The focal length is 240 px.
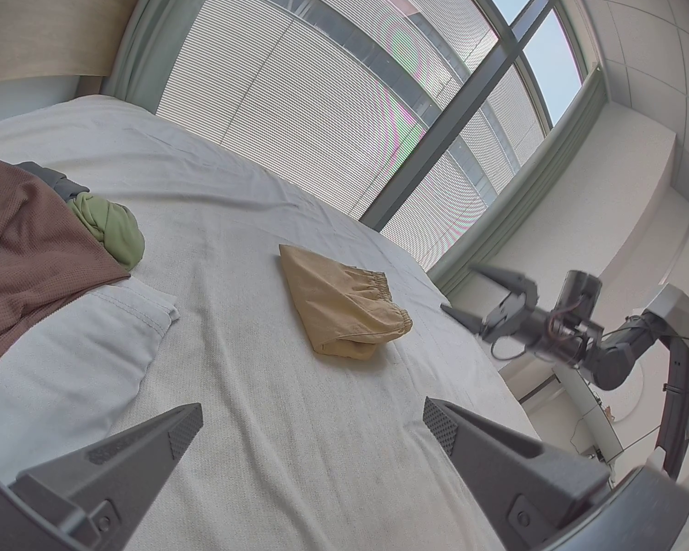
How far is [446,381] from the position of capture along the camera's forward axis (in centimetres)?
53.7

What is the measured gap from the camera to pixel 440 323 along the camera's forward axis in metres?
0.895

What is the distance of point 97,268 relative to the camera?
0.159 meters

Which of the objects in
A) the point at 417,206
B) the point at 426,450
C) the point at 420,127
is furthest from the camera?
the point at 417,206

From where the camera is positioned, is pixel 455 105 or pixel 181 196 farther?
pixel 455 105

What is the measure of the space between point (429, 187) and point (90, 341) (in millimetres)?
1694

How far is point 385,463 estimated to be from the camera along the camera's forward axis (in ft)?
0.869

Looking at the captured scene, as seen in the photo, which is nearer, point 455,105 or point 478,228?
point 455,105

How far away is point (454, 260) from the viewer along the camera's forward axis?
1.826 meters

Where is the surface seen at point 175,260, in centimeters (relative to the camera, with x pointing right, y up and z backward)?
(-23.4, 2.3, -28.3)

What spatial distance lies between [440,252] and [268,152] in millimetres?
1463

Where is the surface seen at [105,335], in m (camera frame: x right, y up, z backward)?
(-0.193, -0.048, -0.131)

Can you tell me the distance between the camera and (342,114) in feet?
3.611

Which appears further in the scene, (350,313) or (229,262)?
(350,313)

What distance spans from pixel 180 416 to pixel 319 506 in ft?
0.688

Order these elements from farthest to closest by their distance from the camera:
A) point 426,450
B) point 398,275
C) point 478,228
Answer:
1. point 478,228
2. point 398,275
3. point 426,450

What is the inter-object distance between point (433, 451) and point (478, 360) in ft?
2.261

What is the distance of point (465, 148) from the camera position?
4.539ft

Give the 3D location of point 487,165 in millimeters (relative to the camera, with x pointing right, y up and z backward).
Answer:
(1025, 775, -1507)

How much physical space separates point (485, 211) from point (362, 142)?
44.65 inches

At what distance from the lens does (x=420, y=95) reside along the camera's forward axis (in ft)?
3.847

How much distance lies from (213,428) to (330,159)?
130.6 centimetres

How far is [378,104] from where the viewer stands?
1.131 m
